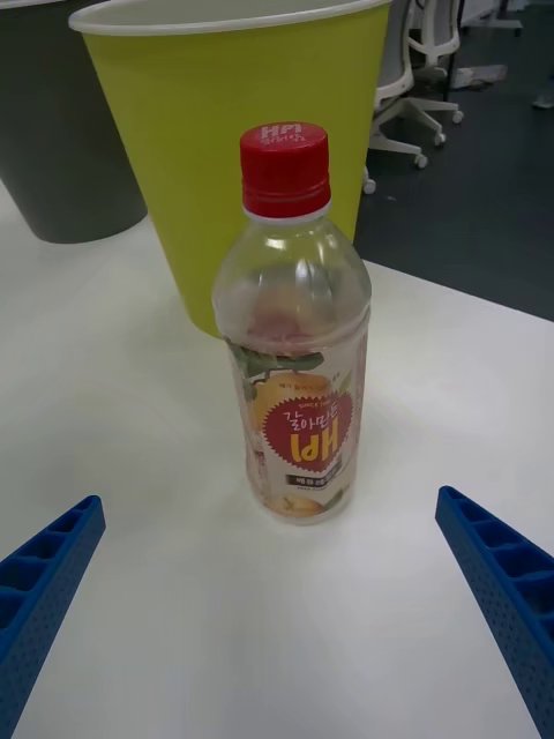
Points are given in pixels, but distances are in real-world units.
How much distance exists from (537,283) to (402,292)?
1.594m

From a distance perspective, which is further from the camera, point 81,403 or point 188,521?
point 81,403

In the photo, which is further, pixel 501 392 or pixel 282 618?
pixel 501 392

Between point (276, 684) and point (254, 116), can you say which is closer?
point (276, 684)

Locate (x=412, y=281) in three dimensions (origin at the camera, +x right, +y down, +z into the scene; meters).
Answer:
(0.140, -0.092, 0.450)

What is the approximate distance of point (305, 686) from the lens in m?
0.218

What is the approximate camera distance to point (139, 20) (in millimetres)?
344

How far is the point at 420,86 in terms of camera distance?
340.2 cm

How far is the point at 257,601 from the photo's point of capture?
0.248 meters

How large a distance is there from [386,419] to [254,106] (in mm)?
220

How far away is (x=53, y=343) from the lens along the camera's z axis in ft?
1.392

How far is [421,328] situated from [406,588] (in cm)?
22.7

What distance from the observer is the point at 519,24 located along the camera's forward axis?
485.1cm

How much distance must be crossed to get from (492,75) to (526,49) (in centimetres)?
121.3

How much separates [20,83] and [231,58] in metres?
0.311

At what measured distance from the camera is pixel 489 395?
0.339 metres

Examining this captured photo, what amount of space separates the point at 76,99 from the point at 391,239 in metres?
1.785

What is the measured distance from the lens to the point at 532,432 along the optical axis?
0.312 metres

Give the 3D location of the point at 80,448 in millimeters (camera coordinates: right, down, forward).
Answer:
(-141, 55, 333)

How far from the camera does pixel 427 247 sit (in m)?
1.969

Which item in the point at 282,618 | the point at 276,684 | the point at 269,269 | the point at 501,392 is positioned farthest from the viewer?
the point at 501,392

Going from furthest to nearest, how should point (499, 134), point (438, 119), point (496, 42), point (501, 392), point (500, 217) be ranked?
point (496, 42) → point (438, 119) → point (499, 134) → point (500, 217) → point (501, 392)

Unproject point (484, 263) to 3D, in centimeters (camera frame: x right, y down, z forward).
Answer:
(86.8, -44.9, 184.6)
